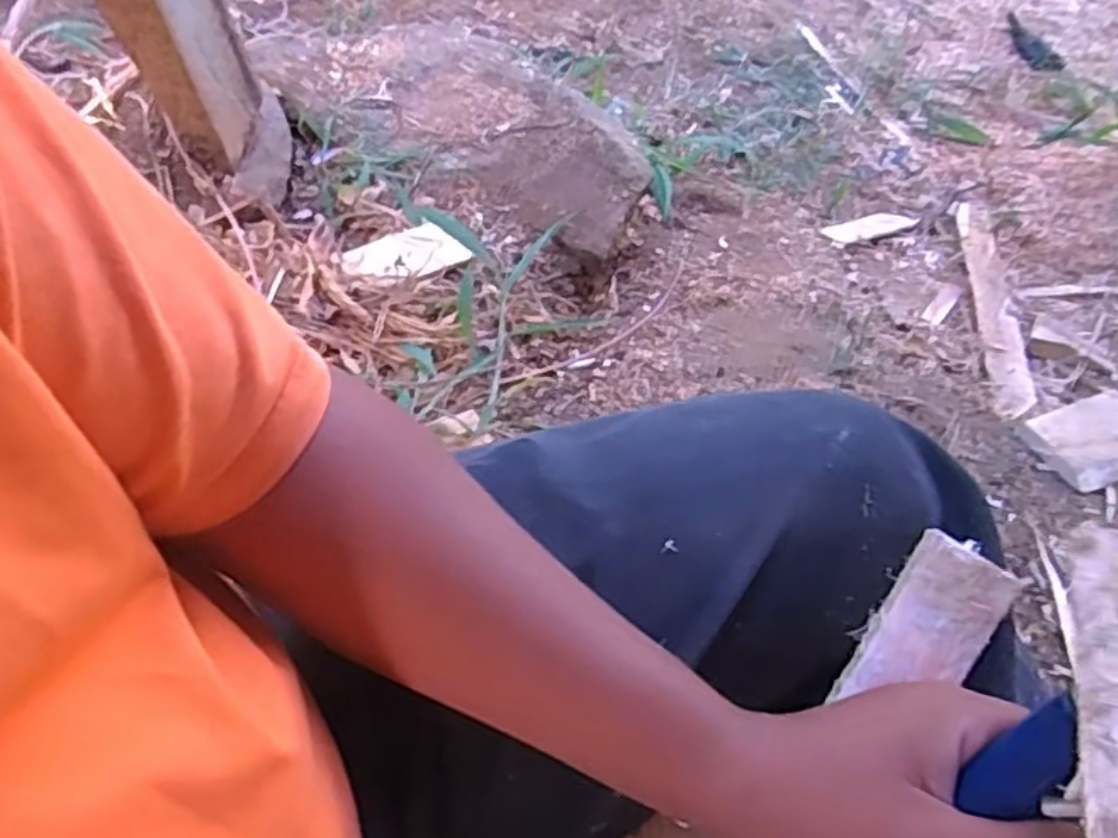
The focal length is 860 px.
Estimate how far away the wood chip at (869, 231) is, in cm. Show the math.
Opposite edges: (831, 240), (916, 219)
Actual size ≈ 12.6 cm
Size in pixels = √((916 − 831)² + (240 − 219)²) = 88 px
Depth = focal length × actual size / size in pixels = 860 × 12.6 / 88 = 123.1 cm
